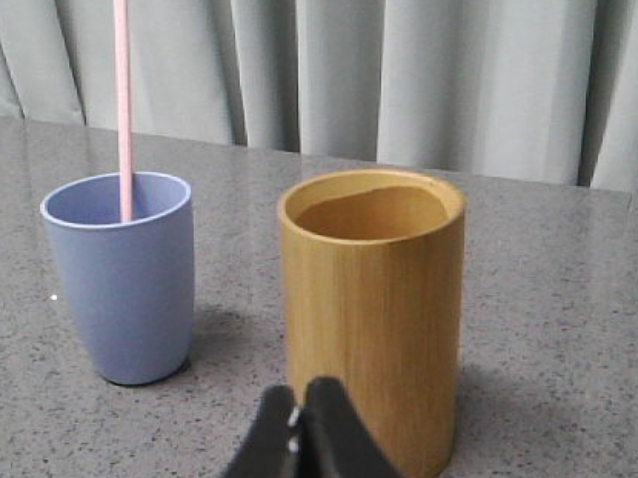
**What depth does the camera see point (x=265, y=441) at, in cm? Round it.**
Around 9 centimeters.

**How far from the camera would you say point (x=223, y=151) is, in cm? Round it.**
Estimated at 79 centimeters.

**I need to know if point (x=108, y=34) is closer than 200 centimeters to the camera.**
yes

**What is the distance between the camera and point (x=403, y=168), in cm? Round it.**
Roughly 73 centimeters.

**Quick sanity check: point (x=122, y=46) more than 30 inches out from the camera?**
no

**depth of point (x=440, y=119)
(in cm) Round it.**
Its depth is about 73 centimeters.

